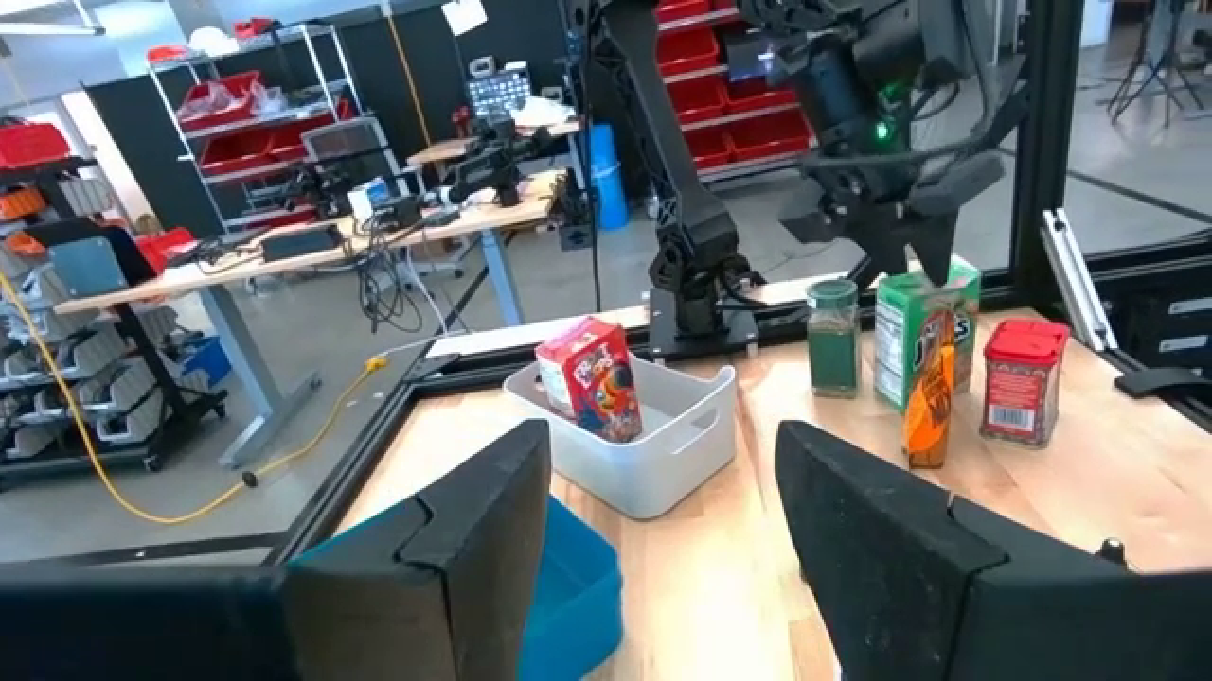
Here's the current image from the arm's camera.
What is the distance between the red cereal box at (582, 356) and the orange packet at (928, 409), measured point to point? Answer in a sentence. A string stretched from the red cereal box at (582, 356) to the orange packet at (928, 409) would measure 27.4 centimetres.
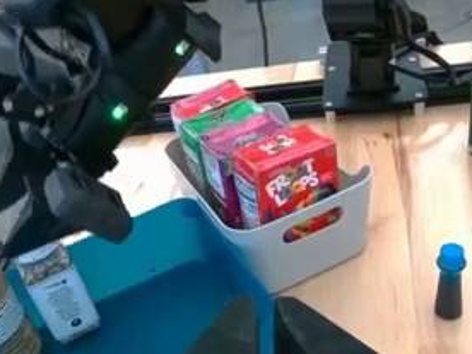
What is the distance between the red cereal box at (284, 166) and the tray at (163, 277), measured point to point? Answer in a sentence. A string stretched from the red cereal box at (284, 166) to the tray at (163, 277) would measure 17.9 centimetres.
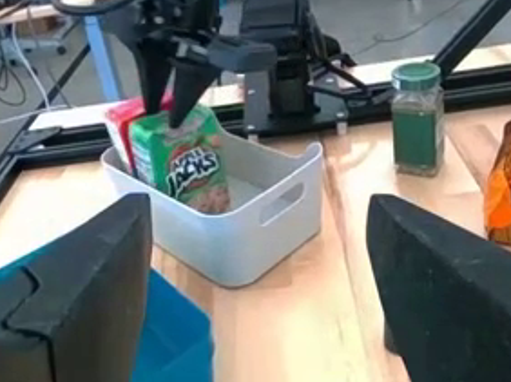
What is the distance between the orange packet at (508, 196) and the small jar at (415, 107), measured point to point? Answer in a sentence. A string stretched from the orange packet at (508, 196) to the small jar at (415, 107) would measure 13.1 centimetres.
